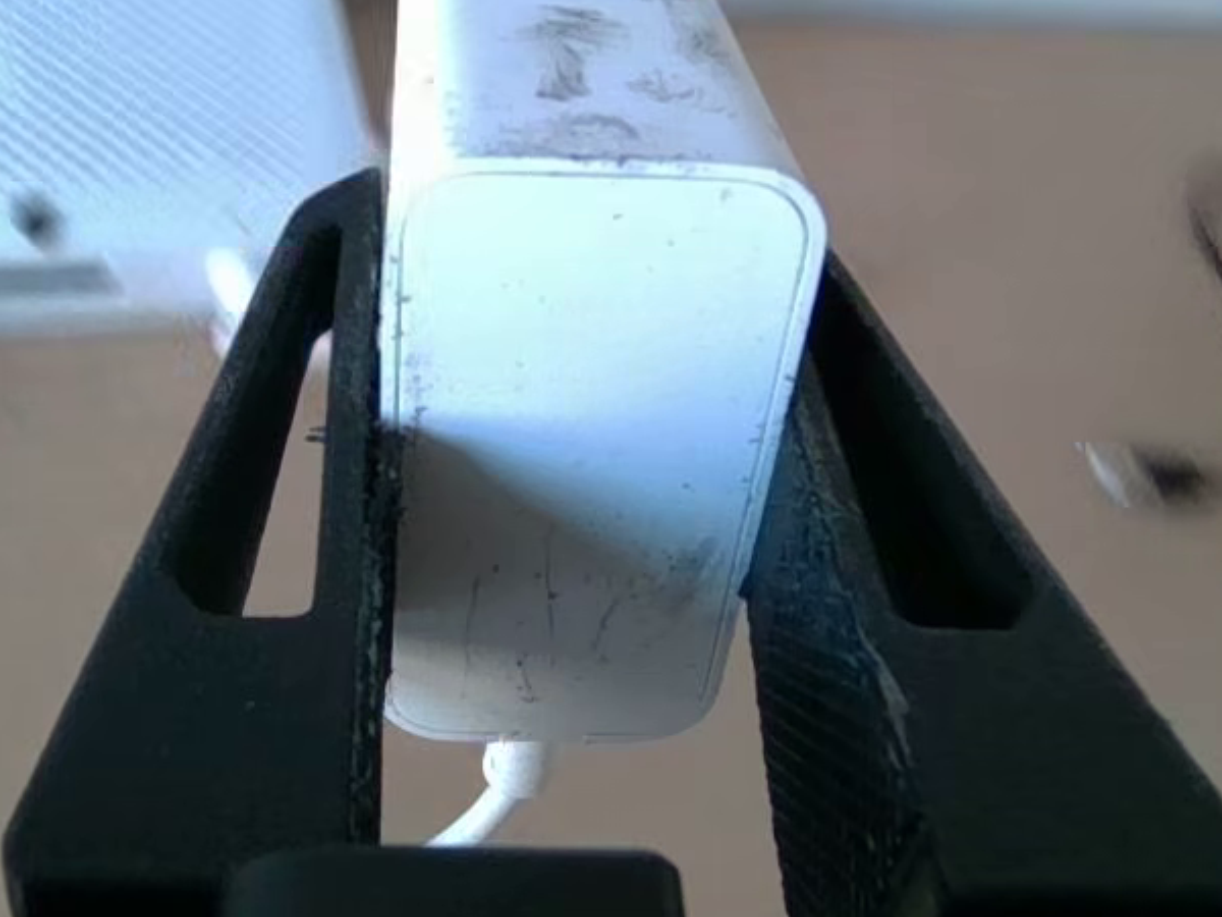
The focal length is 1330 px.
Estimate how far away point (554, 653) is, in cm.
11.0
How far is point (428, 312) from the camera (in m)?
0.09
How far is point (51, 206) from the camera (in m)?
0.33
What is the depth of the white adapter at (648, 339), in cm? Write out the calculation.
True span: about 2.9 cm
Endpoints: (383, 330), (800, 345)
Span in the image = sqrt((800 - 383)^2 + (345 - 330)^2) = 417 px
Depth = focal length * true span / span in the image = 1330 * 2.9 / 417 = 9.2 cm
